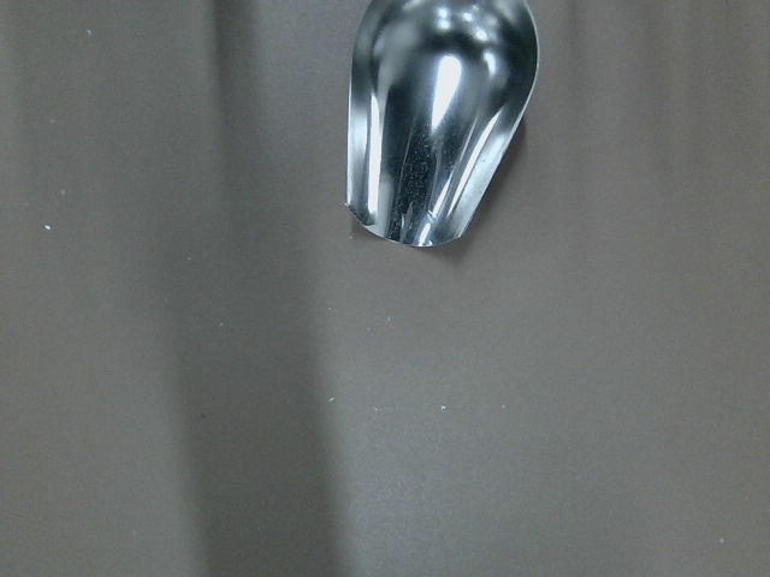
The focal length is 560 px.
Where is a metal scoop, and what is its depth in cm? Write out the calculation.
Location: (445, 69)
Opposite edges: (348, 120), (518, 124)
Apparent size = sqrt((518 - 348)**2 + (124 - 120)**2) = 170 px
True size ~ 9.0 cm
Distance = focal length * true size / apparent size = 560 * 9.0 / 170 = 29.6 cm
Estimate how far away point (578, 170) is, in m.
0.322
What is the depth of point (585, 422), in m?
0.332
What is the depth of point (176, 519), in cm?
34.2
